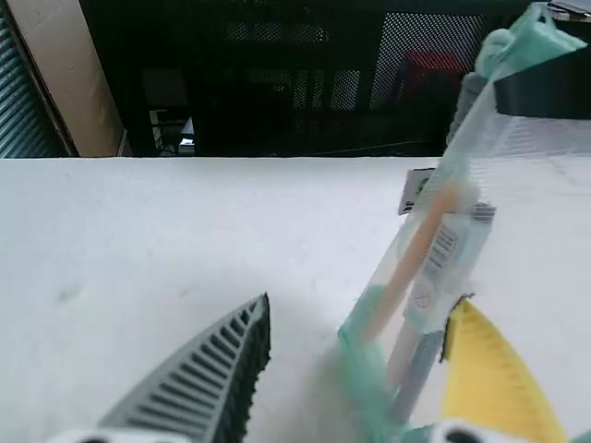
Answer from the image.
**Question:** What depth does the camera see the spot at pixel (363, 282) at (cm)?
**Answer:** 34.3 centimeters

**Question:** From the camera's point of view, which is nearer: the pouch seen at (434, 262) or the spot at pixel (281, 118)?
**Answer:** the pouch seen at (434, 262)

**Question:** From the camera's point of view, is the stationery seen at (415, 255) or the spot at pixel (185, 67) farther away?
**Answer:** the spot at pixel (185, 67)

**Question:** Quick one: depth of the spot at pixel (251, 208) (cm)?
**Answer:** 41.5 centimeters

